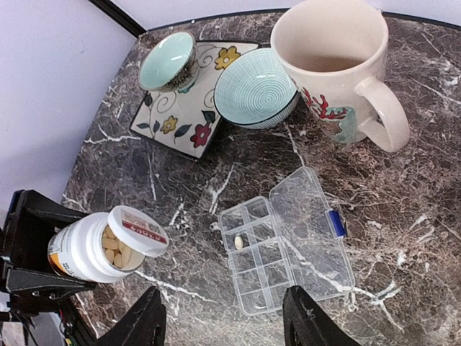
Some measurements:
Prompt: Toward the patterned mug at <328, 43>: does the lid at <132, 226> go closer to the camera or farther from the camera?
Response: Farther

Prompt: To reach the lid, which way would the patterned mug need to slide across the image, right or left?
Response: Left

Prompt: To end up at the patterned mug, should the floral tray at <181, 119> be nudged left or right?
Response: Right

